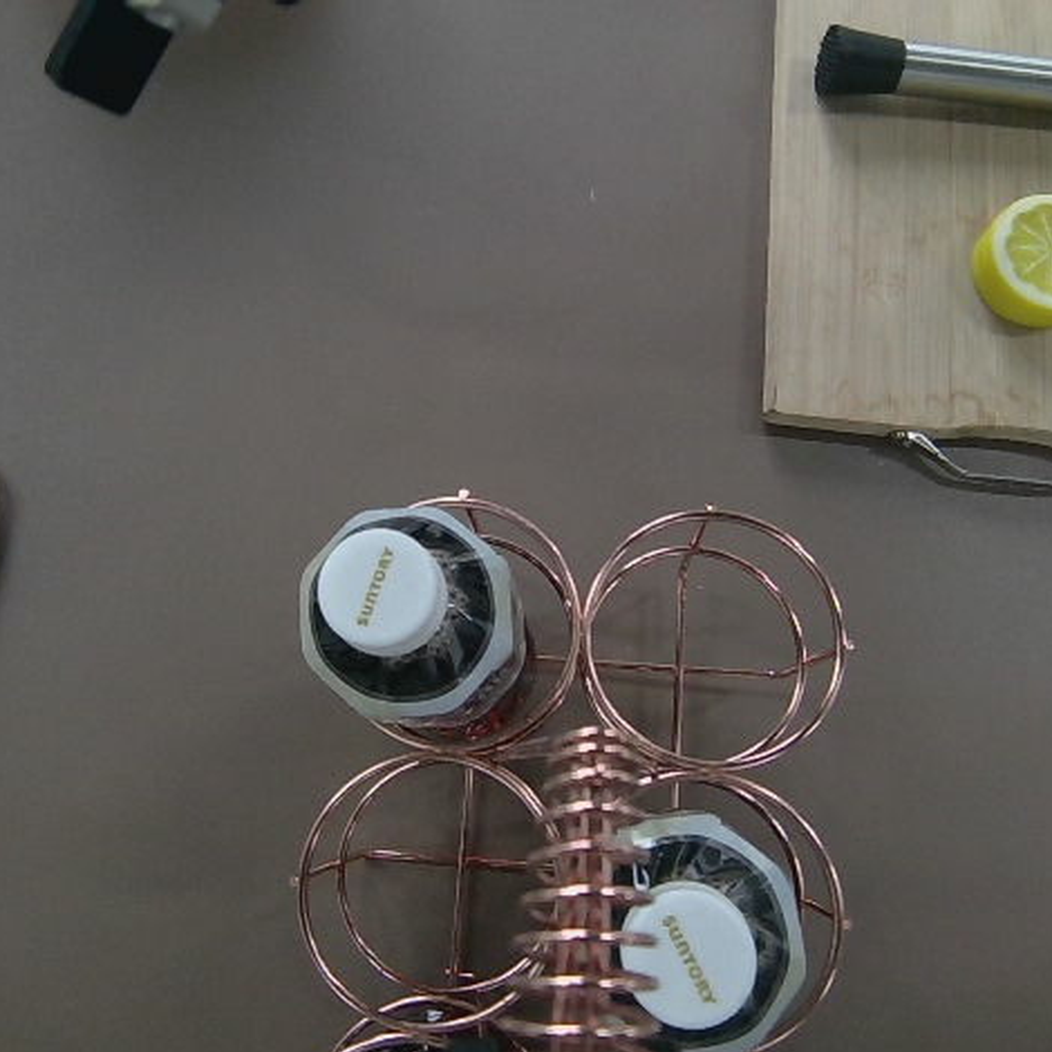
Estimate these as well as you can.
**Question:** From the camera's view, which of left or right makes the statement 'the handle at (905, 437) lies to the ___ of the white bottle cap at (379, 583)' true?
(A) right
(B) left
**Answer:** (A) right

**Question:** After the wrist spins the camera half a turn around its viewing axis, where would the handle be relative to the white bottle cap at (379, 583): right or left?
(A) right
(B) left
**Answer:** (B) left

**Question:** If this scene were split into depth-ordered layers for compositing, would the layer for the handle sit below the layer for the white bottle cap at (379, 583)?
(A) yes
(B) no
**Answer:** (A) yes

